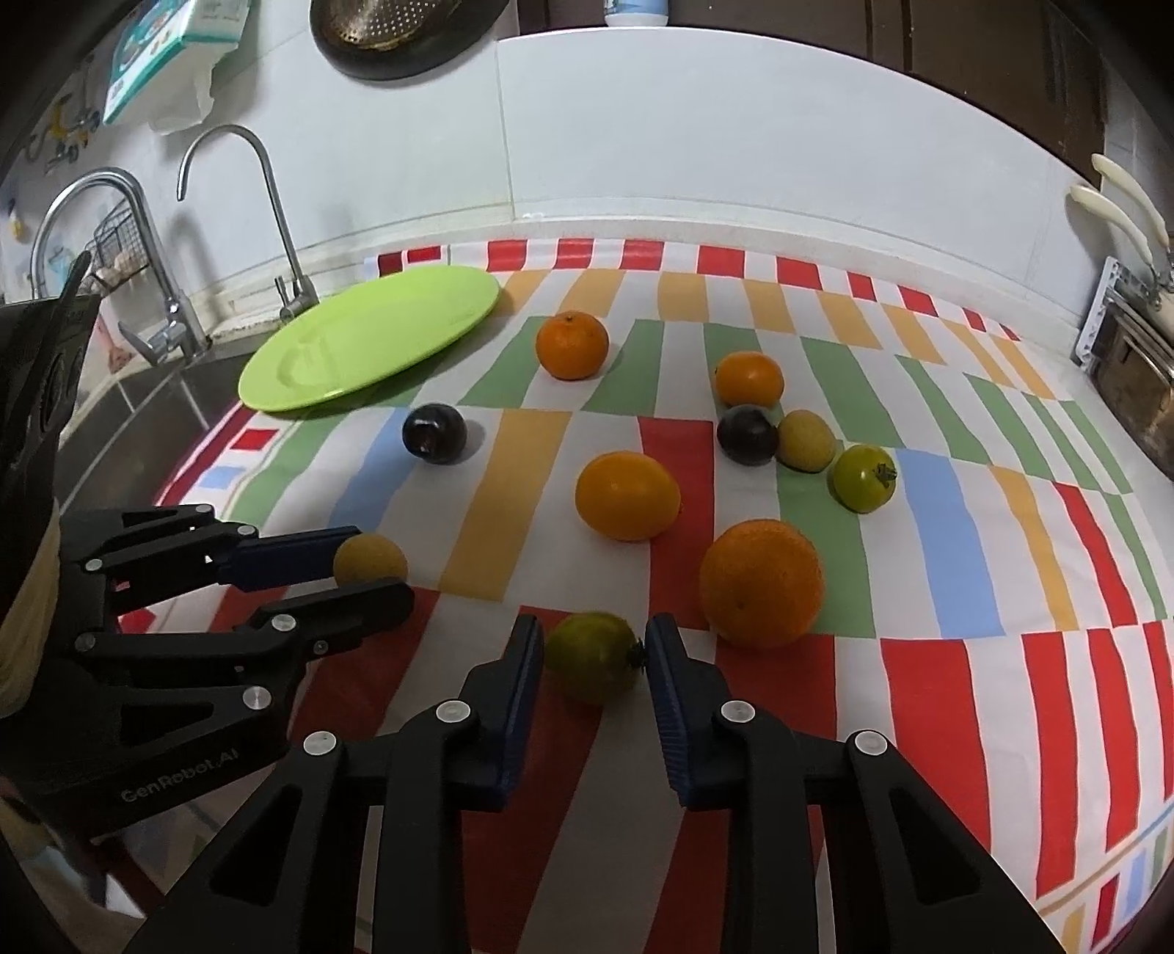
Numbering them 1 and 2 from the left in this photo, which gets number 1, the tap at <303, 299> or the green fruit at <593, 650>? the tap
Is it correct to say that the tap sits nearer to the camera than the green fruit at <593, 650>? no
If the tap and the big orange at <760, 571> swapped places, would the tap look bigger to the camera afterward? yes
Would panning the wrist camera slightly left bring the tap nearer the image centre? yes
